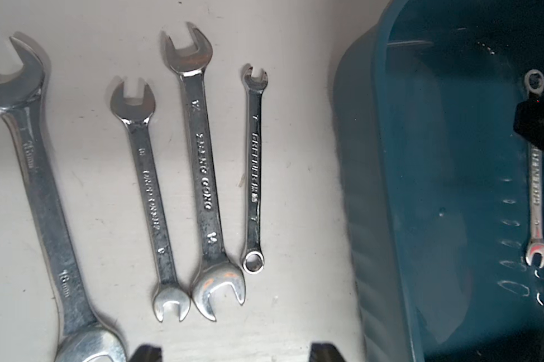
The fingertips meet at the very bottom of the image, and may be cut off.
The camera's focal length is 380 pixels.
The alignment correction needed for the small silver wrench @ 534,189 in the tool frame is 20 cm right and 5 cm down.
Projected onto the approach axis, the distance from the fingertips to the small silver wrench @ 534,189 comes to 15 cm.
